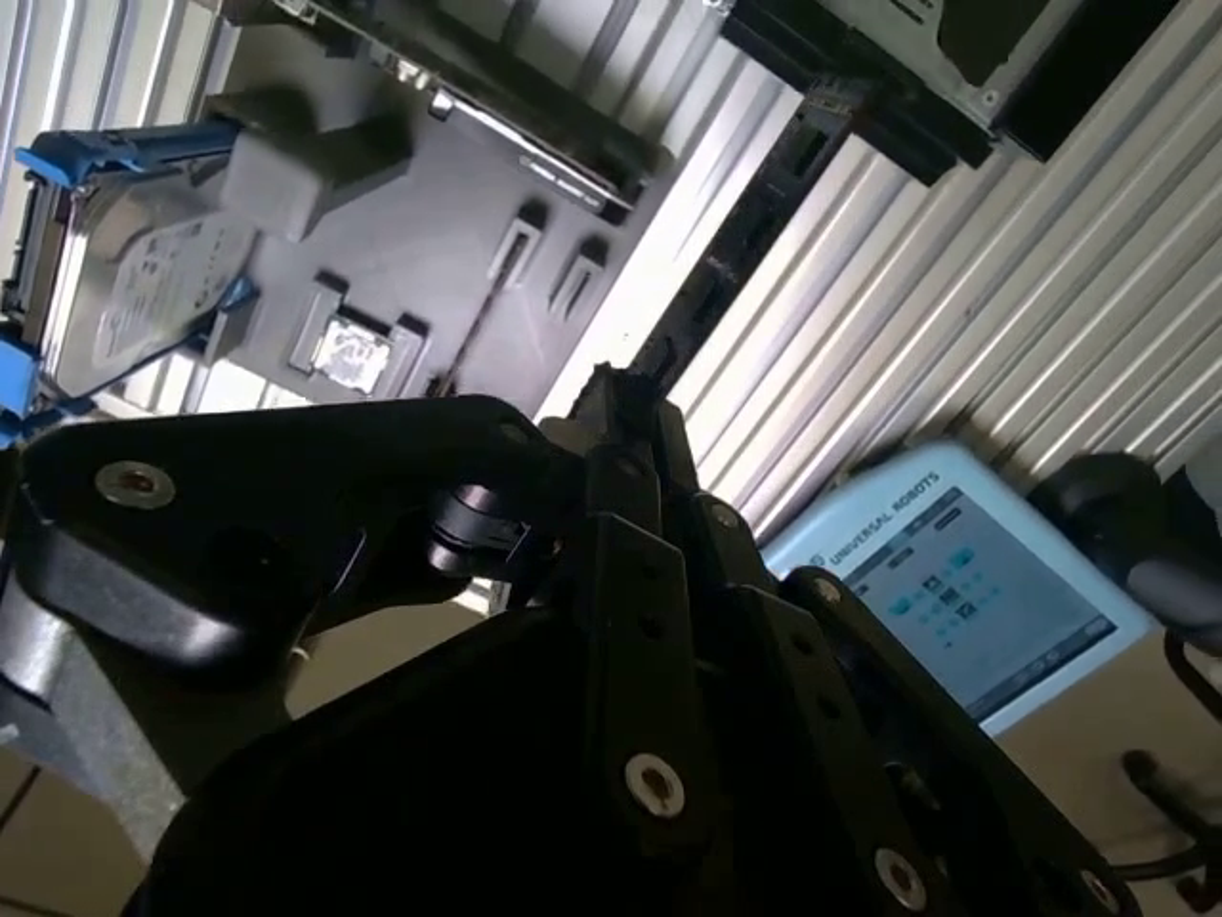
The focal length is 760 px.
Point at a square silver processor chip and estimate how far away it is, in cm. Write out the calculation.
Pixel: (354, 354)
Endpoints: (319, 339), (382, 371)
Apparent size = √((382 − 319)² + (371 − 339)²) = 71 px
Actual size ≈ 3.7 cm
Distance = focal length × actual size / apparent size = 760 × 3.7 / 71 = 39.6 cm
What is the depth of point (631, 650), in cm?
7.7
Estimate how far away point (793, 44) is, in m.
0.23
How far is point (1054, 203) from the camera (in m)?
0.39
